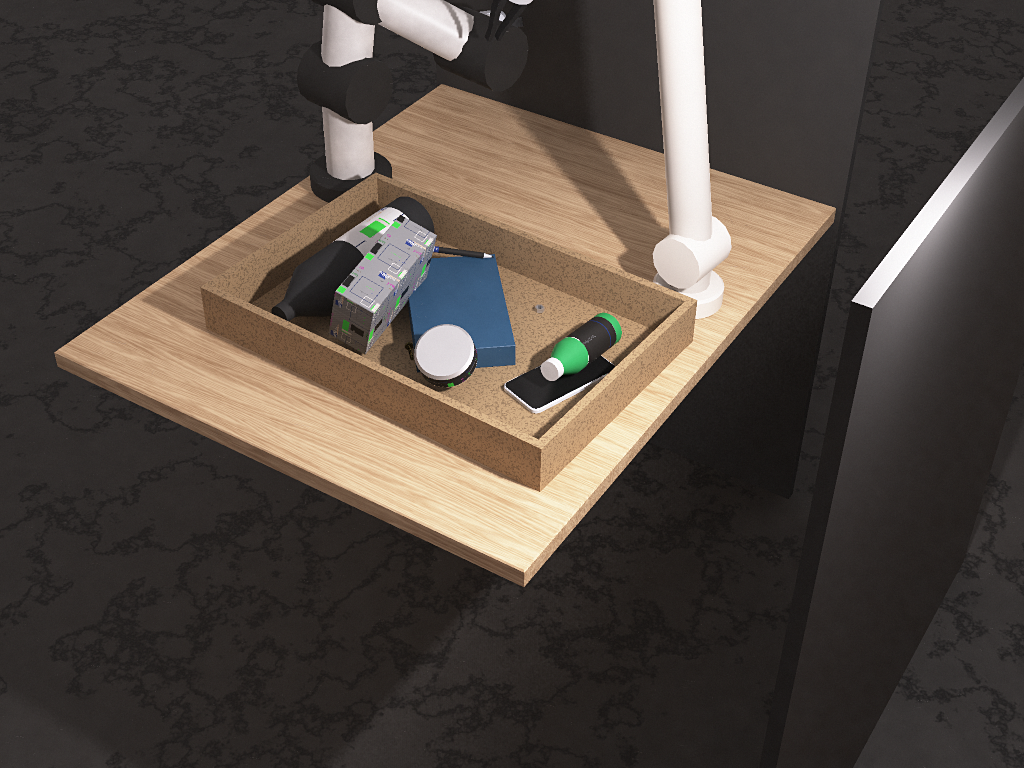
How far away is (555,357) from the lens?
200.5 cm

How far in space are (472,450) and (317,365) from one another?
0.888 ft

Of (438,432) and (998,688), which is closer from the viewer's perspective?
(438,432)

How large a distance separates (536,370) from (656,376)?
0.172 m

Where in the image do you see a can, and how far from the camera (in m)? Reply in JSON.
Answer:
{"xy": [446, 355], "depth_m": 1.998}

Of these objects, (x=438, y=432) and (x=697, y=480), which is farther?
(x=697, y=480)

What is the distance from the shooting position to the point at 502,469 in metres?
1.901

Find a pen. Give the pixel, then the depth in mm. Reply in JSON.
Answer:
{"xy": [461, 252], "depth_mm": 2219}

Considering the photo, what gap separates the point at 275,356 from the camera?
2076mm

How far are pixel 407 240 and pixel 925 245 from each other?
0.897m

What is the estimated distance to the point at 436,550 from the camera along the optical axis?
272.3cm

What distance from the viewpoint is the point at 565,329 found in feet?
7.047

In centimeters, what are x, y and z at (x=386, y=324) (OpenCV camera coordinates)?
(-18.3, -8.7, 210.6)

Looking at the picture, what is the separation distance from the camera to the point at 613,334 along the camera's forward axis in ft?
6.803

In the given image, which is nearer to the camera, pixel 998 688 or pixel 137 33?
pixel 998 688

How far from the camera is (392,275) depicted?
6.703 feet

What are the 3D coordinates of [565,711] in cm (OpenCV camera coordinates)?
(9.0, 55.2, 243.5)

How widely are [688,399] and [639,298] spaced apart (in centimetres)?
74.5

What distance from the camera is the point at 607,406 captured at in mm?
1959
